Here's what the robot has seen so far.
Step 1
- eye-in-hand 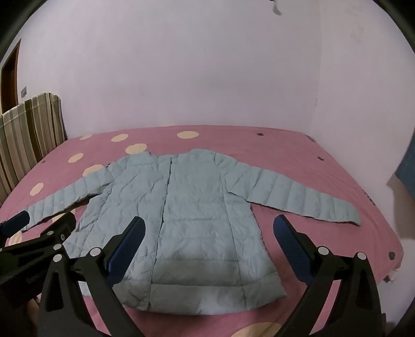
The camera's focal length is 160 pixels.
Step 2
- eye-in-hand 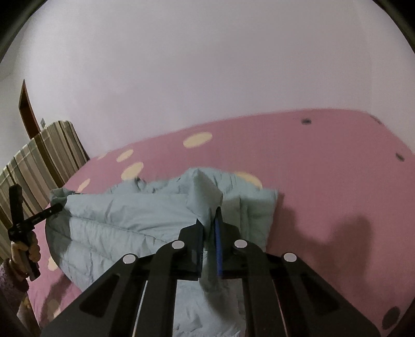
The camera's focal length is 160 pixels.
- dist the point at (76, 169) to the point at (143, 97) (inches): 34.2
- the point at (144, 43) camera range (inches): 21.0
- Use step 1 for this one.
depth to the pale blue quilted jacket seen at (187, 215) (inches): 14.7
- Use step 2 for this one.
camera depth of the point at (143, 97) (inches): 27.8
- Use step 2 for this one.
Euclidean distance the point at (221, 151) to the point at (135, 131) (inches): 25.0
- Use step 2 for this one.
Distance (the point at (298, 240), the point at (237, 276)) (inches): 7.0
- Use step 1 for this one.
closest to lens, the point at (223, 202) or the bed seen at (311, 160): point at (223, 202)
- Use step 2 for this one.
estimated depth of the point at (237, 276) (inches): 2.4
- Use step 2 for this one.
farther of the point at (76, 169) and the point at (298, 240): point at (76, 169)
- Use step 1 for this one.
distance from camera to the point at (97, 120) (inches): 35.0
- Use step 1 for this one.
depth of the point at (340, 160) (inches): 27.5
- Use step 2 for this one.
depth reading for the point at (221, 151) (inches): 17.6
